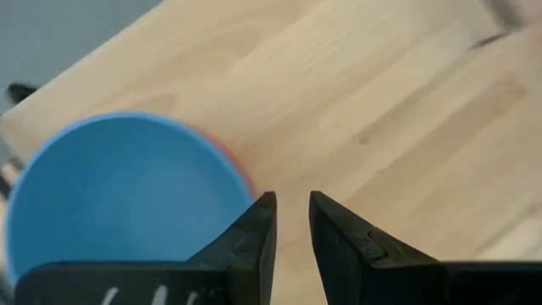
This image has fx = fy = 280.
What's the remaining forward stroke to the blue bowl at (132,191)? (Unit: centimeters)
10.2 cm
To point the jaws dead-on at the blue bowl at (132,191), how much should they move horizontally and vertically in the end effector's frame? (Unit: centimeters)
12.6 cm to the left; 4.9 cm down
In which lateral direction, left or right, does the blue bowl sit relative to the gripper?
Left
